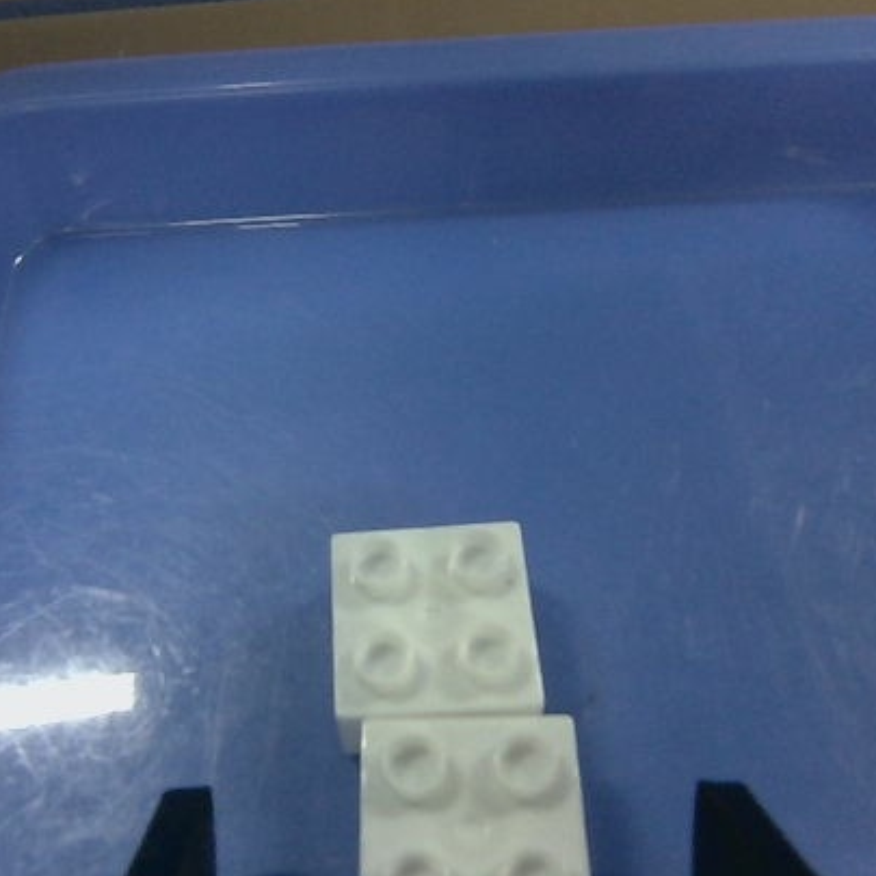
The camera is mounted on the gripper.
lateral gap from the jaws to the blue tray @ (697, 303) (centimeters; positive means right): 5.8
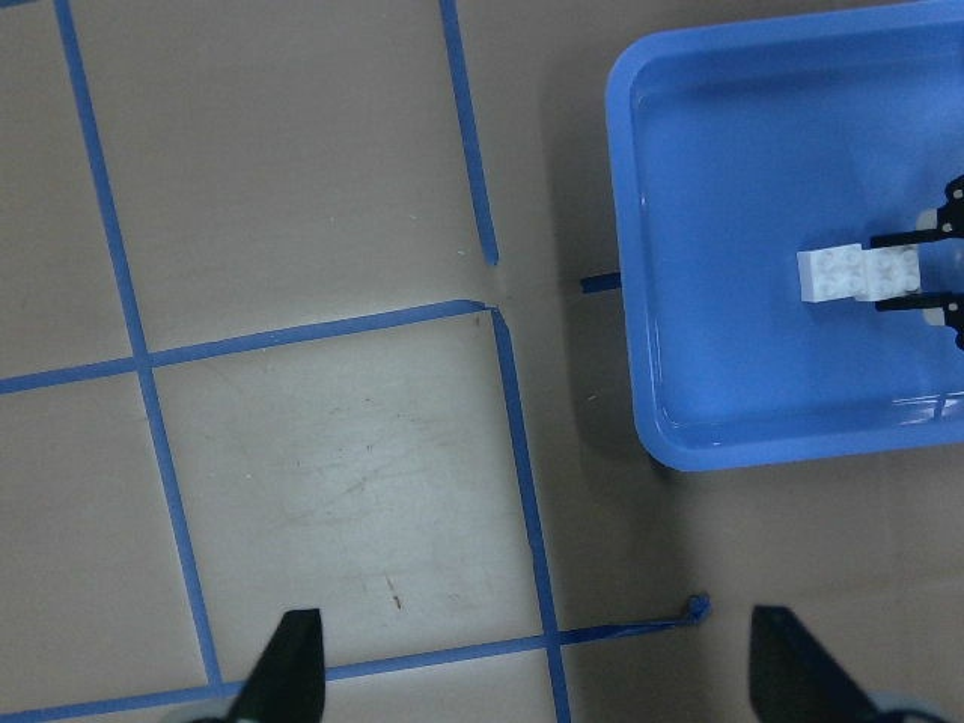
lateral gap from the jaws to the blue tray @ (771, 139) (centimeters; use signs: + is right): 17.0
